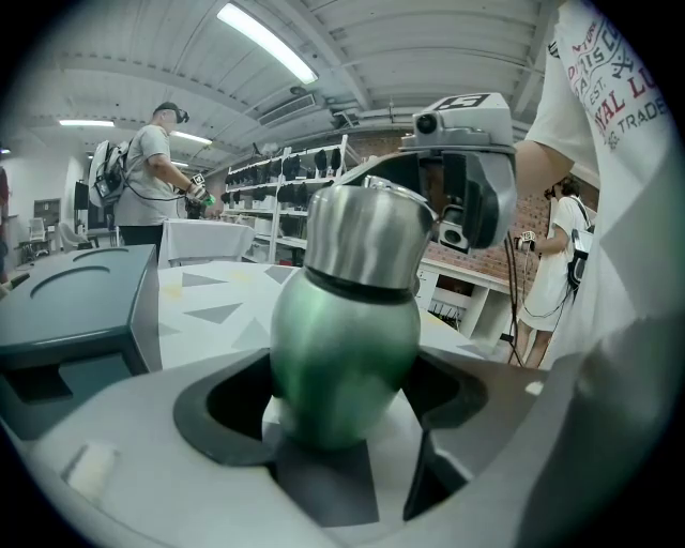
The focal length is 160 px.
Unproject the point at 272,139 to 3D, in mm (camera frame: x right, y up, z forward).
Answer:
(-1433, 2863, 2781)

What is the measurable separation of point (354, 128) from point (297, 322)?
3041 millimetres

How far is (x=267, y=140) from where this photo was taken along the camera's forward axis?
2.838 m

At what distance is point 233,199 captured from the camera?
274.9cm

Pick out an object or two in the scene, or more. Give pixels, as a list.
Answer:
- travel cup [343,354]

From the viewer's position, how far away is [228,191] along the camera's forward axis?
290.5cm

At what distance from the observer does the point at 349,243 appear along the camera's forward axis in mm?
70

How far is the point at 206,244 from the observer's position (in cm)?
89.2

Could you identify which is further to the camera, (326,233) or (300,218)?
(300,218)

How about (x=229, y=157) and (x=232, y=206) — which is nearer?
(x=232, y=206)

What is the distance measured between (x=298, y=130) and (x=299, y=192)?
1557 mm

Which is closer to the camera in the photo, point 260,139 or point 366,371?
point 366,371

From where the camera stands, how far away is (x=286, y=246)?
249.9 centimetres

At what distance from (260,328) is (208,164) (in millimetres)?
7087

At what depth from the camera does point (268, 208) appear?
2287 millimetres

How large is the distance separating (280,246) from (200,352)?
2575mm

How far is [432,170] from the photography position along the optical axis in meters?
0.117

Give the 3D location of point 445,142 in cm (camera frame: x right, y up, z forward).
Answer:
(8.7, 10.4, 9.6)
